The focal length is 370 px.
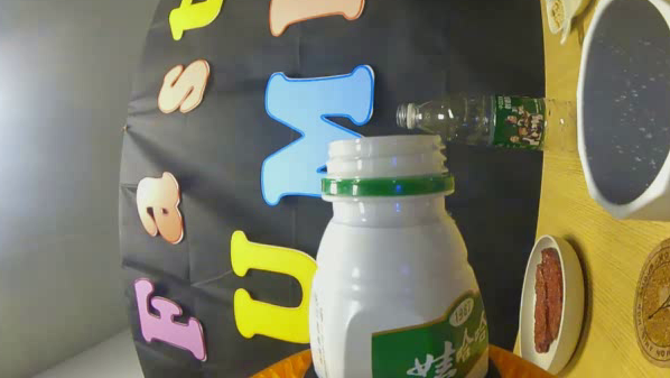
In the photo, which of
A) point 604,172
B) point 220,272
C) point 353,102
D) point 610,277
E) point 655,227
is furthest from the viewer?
point 220,272

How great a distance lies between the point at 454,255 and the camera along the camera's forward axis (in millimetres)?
96

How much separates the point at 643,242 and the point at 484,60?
631 millimetres

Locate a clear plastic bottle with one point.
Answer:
[481,119]

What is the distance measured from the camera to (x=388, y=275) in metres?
0.091

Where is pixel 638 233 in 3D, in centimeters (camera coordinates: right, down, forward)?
(20.0, 3.3, 18.3)

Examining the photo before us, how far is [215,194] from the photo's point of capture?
38.47 inches

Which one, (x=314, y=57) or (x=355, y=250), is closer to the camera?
(x=355, y=250)

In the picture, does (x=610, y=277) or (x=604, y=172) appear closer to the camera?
(x=604, y=172)

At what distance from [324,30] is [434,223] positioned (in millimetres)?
885

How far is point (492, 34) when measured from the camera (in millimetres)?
673

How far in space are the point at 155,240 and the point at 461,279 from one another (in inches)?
47.12

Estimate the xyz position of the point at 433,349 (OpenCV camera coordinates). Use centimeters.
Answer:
(2.4, 4.8, 8.5)

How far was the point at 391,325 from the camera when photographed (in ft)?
0.287

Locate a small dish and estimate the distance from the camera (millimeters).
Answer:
[551,304], 300 millimeters

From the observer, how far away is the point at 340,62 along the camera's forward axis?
827 mm

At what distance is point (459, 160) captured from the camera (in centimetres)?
68.7

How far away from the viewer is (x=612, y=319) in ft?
0.649

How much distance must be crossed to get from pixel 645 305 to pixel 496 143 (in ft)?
0.751
